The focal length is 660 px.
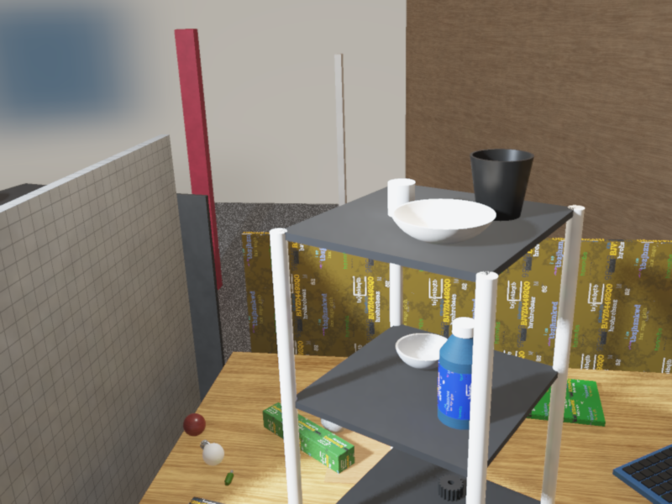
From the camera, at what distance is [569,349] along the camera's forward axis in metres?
0.942

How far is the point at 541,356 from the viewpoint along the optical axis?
1.642 meters

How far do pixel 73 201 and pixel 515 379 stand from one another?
732 mm

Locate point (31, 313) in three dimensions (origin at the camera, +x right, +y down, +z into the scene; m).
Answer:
(-0.440, 0.089, 0.958)

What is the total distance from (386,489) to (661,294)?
862 mm

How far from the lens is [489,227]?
0.813 m

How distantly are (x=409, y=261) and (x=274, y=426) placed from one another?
25.54 inches

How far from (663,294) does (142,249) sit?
3.837 ft

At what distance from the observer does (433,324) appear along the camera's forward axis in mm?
1658

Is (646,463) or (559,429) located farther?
(646,463)

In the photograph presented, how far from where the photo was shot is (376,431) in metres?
0.833

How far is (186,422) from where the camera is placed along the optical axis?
124.4cm

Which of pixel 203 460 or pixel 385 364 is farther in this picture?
pixel 203 460

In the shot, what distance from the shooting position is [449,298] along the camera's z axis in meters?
1.627

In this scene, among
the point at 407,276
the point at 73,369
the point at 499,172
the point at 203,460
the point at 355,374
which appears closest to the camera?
the point at 499,172

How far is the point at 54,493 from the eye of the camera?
1.026 metres

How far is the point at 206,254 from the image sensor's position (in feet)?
5.915

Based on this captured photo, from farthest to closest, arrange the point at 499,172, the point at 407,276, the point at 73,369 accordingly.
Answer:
the point at 407,276 > the point at 73,369 > the point at 499,172

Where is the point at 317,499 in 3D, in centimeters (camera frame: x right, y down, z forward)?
(-3.1, 40.6, 108.8)

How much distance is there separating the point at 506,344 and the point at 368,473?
65.3cm

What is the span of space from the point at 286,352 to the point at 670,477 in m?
0.692

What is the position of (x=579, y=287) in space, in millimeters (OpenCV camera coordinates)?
(574, 84, 1566)

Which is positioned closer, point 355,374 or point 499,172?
point 499,172
